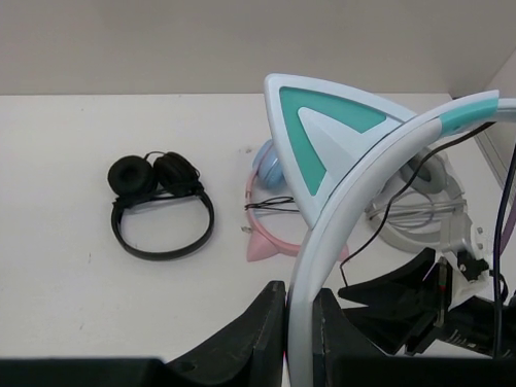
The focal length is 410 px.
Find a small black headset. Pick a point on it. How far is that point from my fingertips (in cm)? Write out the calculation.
Where the fingertips would meet: pixel (299, 293), depth ≈ 14.9 cm
Small black headset: pixel (134, 179), depth ≈ 60.1 cm
Forward = object depth − fingertip depth = 60.1 − 14.9 = 45.2 cm
Right of the fingertips ≈ -26.5 cm
Down from the fingertips ≈ -11.8 cm
Total distance = √(forward² + right² + down²) = √(45.2² + (-26.5)² + (-11.8)²) = 53.7 cm
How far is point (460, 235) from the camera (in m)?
0.346
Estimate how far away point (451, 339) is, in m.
0.403
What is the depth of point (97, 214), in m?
0.610
